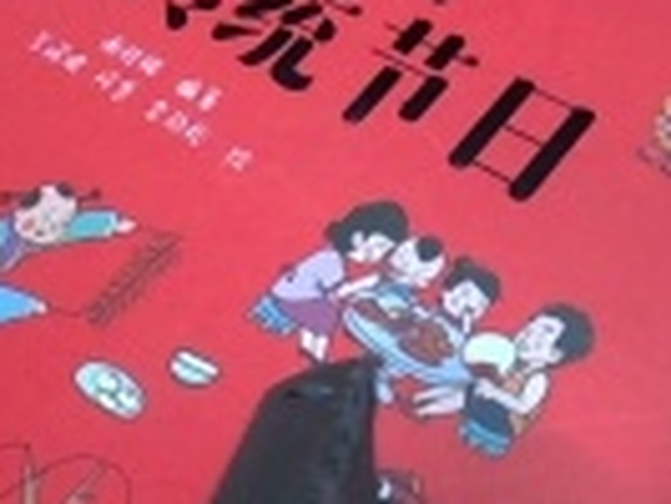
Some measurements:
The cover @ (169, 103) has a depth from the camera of 152mm.
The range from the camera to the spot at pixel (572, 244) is 113mm.
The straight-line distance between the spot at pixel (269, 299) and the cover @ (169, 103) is 44mm.
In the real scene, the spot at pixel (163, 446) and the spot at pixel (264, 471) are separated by 36mm, point to point.
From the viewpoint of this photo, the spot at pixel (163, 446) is 110mm away.
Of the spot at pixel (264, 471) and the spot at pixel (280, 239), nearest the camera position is the spot at pixel (264, 471).
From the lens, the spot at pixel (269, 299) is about 119mm away.
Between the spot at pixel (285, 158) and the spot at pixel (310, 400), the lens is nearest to the spot at pixel (310, 400).
